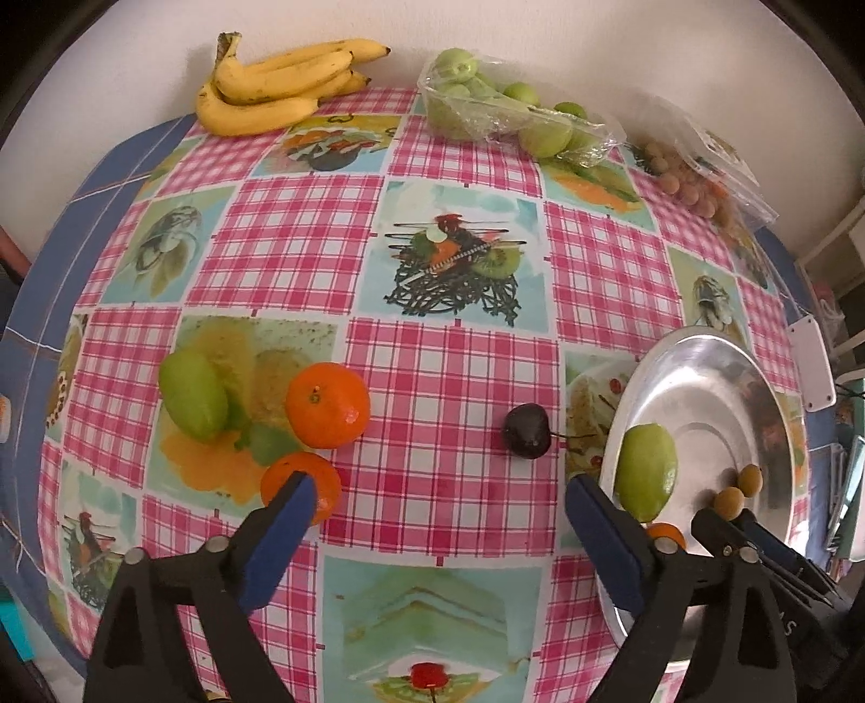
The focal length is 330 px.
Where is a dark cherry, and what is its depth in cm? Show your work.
Position in the image: (527, 431)
Opposite edges: (513, 407), (541, 456)
Size in the image = sqrt((541 - 513)^2 + (456 - 407)^2) = 56 px
Actual size: about 2.8 cm
Distance from the camera = focal length * actual size / size in the image = 330 * 2.8 / 56 = 16.5 cm
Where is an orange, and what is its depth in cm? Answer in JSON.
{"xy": [328, 490], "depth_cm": 13.0}
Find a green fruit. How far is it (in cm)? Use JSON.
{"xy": [192, 393], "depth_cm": 13.0}
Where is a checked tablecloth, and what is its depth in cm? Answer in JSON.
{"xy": [292, 254], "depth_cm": 19.0}
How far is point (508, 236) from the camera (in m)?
0.211
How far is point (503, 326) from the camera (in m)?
0.189
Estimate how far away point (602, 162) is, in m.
0.267
